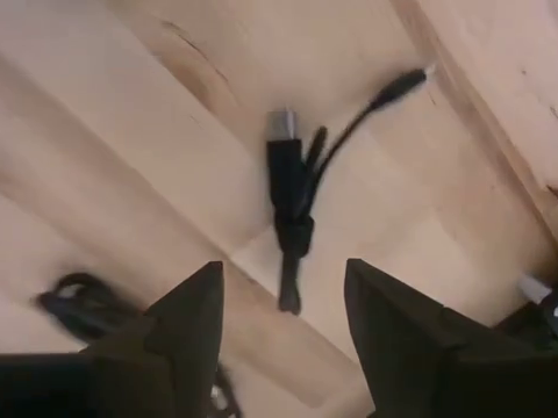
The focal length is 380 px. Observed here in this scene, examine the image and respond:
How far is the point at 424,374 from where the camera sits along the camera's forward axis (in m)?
0.069

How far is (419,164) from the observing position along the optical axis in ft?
0.608

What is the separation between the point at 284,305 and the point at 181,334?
5.65 inches

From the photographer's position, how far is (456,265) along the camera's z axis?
21.6 cm

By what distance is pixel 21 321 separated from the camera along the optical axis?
177 millimetres

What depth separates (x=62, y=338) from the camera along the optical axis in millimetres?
185

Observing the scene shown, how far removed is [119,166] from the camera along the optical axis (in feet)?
0.514

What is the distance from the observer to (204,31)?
14.3 cm

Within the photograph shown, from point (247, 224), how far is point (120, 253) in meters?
0.062

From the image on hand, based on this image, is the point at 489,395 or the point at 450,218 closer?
the point at 489,395

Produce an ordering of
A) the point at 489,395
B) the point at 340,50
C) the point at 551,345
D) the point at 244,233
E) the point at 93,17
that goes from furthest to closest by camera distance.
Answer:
the point at 551,345
the point at 244,233
the point at 340,50
the point at 93,17
the point at 489,395

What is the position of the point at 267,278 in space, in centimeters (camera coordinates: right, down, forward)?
(-0.6, 3.6, 19.5)

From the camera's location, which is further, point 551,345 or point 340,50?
point 551,345

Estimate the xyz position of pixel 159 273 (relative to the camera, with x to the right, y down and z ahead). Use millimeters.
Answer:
(-59, 32, 181)

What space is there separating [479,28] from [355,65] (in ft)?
0.181

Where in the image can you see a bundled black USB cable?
[290, 197]

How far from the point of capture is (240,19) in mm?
144

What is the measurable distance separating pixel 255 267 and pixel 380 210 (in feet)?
0.226
